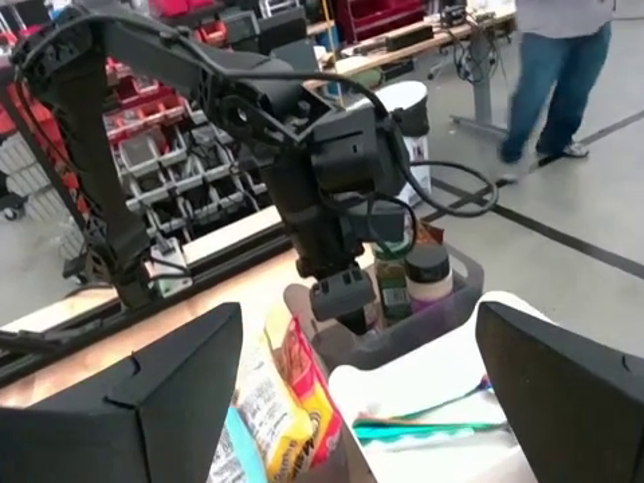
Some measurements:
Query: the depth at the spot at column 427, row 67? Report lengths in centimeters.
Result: Depth: 457.2 centimeters.
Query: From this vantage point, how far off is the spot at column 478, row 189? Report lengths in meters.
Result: 2.433 meters or so.
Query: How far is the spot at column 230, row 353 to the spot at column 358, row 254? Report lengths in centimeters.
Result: It's about 34.5 centimeters.
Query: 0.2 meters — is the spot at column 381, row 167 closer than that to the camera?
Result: no
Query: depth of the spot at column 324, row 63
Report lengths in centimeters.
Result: The spot at column 324, row 63 sits about 232.0 centimeters away.
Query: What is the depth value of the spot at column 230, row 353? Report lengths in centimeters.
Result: Estimated at 9.5 centimeters.
